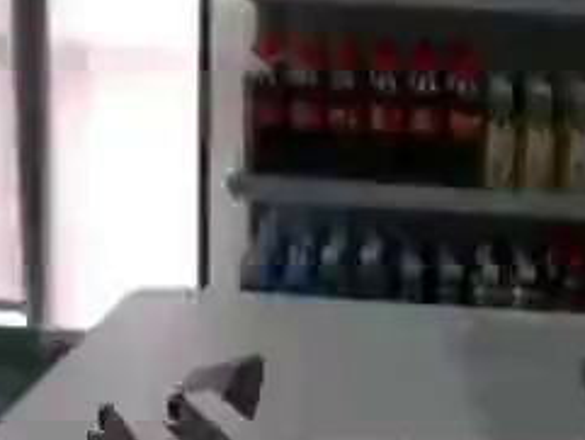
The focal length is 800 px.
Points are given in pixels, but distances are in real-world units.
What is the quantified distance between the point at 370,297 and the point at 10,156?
3.954 ft

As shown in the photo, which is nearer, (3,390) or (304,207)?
(304,207)

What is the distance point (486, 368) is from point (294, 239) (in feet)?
3.372

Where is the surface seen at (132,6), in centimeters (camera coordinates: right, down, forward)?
(-40.2, -54.5, 206.9)

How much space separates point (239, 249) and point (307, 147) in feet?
1.089

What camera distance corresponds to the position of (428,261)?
4.988 feet

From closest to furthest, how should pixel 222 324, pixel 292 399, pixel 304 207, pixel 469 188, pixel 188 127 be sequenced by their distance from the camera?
pixel 292 399
pixel 222 324
pixel 469 188
pixel 304 207
pixel 188 127

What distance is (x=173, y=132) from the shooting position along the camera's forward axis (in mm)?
2126

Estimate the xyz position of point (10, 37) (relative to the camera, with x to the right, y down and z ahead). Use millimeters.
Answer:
(-723, -474, 2142)

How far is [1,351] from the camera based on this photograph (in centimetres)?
234.0

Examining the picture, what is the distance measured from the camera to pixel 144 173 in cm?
216.5

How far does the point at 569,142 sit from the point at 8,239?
1567 millimetres

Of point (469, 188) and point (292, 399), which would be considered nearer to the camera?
point (292, 399)

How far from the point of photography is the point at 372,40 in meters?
1.659

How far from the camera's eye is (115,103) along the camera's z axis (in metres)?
2.135

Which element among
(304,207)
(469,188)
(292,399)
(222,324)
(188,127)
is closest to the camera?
(292,399)

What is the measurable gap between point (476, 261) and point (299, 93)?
0.455m

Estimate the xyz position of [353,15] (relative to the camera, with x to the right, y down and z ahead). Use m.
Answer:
(0.131, -0.430, 1.670)

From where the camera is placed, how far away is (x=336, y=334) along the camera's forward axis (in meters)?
0.649

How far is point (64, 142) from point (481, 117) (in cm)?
121.9

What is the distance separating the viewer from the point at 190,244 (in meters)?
2.185

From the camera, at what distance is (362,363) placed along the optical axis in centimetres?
59.7

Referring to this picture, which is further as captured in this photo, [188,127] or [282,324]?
[188,127]
